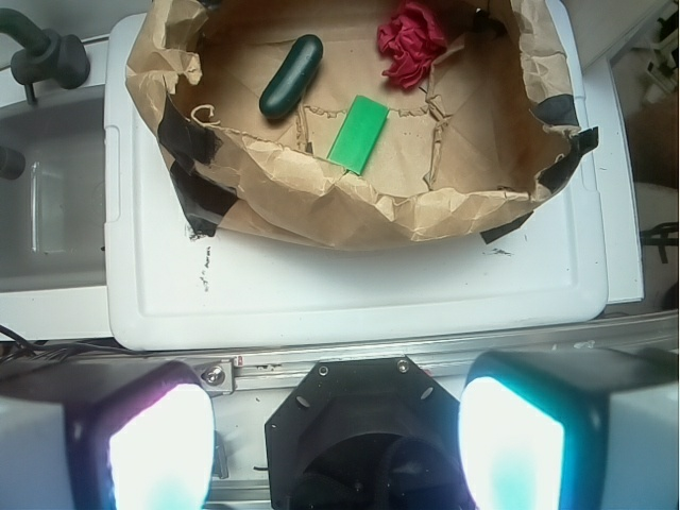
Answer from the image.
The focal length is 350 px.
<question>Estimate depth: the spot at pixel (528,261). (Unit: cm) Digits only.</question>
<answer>27.4</answer>
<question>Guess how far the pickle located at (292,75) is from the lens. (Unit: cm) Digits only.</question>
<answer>26.1</answer>
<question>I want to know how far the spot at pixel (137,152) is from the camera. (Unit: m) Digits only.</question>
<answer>0.277</answer>
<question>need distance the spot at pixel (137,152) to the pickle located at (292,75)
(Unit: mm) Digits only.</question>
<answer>139</answer>
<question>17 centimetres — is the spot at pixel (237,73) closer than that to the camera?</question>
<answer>No</answer>
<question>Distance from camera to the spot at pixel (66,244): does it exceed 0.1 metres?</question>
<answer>Yes</answer>
